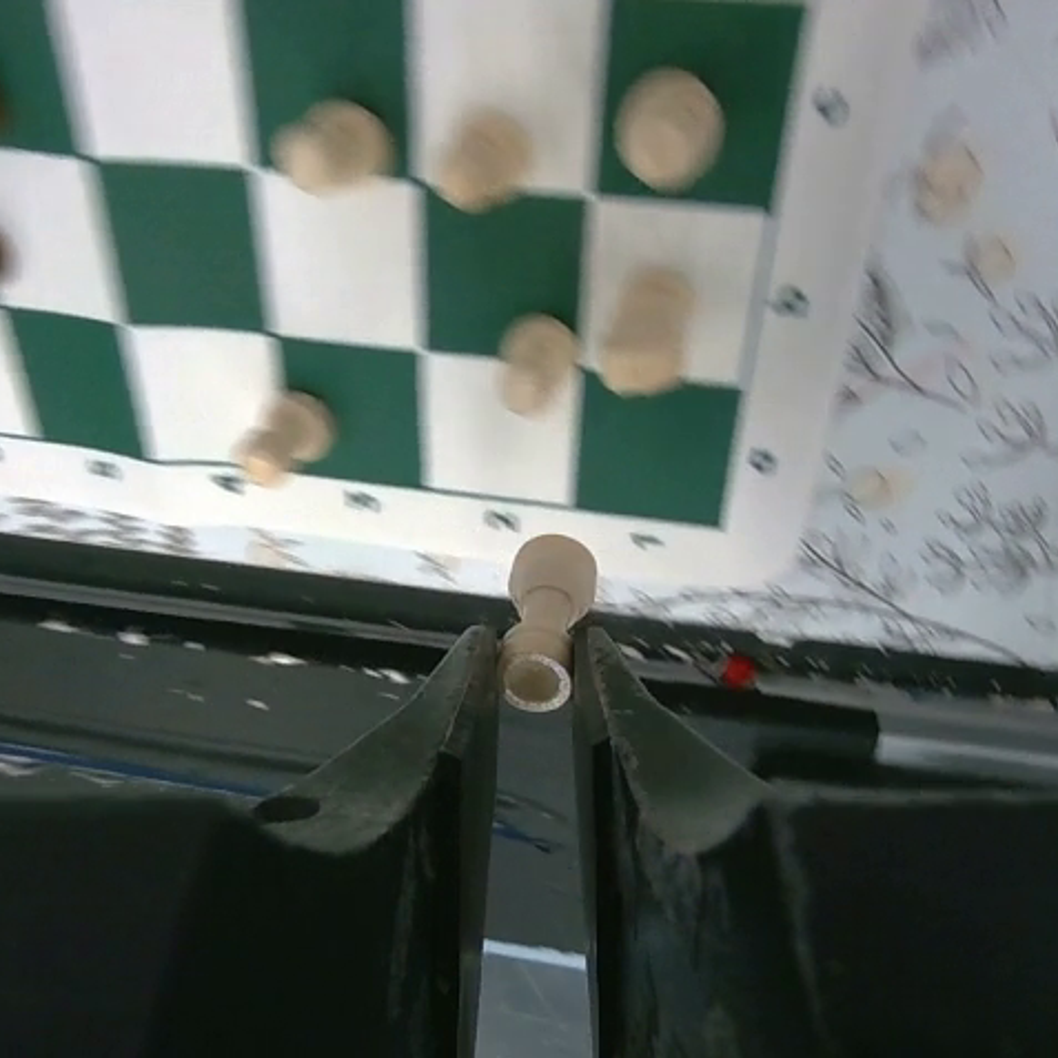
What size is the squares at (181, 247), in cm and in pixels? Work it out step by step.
Actual span ≈ 3.5 cm
Endpoints: (174, 167), (189, 324)
Span in the image = sqrt((189 - 174)^2 + (324 - 167)^2) = 158 px
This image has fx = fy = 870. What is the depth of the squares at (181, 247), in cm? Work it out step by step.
Distance from the camera = focal length * actual span / span in the image = 870 * 3.5 / 158 = 19.3 cm
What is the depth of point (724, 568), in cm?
22.0
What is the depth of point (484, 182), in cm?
15.8
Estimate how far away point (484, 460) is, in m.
0.21
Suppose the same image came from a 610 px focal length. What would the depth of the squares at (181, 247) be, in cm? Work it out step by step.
Distance from the camera = focal length * actual span / span in the image = 610 * 3.5 / 158 = 13.5 cm
